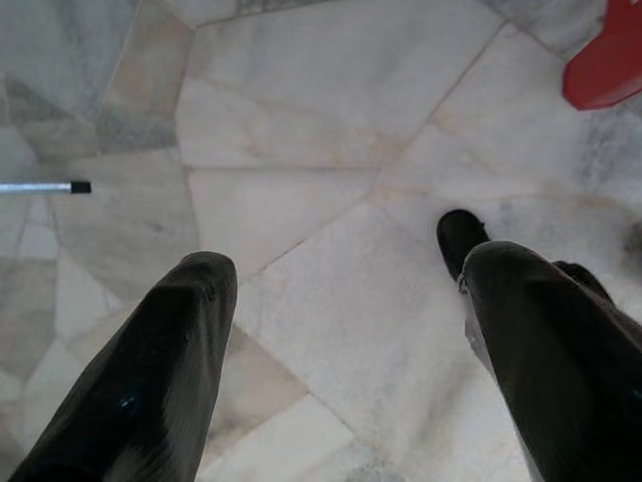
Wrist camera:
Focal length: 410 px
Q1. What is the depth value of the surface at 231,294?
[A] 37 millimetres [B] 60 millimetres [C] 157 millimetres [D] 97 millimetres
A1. [D] 97 millimetres

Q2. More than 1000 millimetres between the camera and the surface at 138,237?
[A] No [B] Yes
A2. [A] No

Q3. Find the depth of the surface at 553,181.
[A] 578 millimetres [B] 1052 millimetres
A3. [A] 578 millimetres

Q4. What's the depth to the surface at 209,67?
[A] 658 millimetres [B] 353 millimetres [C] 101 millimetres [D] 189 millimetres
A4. [A] 658 millimetres

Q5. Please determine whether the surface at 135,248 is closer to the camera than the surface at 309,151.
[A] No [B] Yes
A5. [A] No

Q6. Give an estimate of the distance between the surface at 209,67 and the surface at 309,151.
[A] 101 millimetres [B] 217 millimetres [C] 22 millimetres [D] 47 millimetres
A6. [B] 217 millimetres

